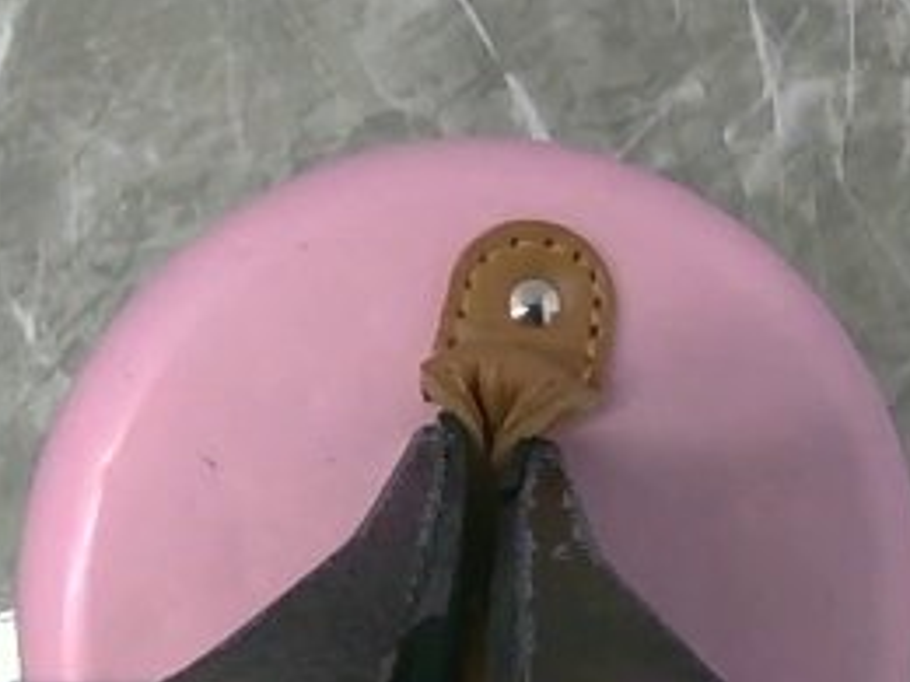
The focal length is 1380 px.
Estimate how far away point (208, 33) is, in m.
0.34
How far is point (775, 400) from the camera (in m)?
0.16
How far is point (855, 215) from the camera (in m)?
0.34
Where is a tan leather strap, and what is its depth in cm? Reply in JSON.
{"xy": [502, 372], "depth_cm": 14.8}
